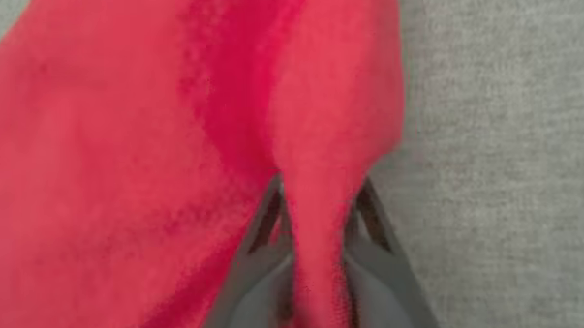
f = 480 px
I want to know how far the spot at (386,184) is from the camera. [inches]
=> 4.4
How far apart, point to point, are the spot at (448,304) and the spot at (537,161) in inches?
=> 1.4
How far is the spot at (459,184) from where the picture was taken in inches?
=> 4.1
